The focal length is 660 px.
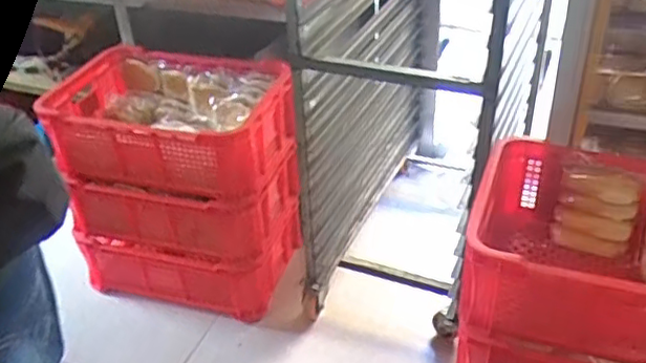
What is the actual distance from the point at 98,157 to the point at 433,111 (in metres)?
0.943

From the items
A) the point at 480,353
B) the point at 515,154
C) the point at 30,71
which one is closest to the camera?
the point at 480,353

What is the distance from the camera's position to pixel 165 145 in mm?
1315

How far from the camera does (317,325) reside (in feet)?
4.946

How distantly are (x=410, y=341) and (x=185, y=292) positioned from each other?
541 millimetres

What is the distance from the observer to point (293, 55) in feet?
3.952

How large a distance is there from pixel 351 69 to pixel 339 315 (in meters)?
0.624

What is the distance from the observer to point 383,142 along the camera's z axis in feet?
5.628

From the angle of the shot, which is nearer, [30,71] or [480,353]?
[480,353]

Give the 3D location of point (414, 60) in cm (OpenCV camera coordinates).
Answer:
(25.9, -34.2, 185.7)

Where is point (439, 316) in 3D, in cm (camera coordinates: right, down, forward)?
(26.2, 30.2, 147.1)

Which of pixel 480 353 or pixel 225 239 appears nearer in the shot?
pixel 480 353

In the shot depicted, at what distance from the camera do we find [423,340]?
1.507 metres

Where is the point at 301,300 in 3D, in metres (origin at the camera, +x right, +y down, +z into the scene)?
(-0.050, 0.276, 1.521)

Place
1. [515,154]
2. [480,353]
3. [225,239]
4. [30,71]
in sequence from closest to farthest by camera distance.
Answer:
[480,353], [515,154], [225,239], [30,71]

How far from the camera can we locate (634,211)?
1.149 meters

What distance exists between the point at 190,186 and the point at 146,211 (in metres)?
0.147

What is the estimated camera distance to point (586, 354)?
1028 mm

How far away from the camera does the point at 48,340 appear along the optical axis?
79.6cm

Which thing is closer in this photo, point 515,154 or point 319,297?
point 515,154

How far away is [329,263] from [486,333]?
534 millimetres

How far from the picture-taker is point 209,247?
1.451 metres

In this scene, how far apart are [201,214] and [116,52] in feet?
1.503
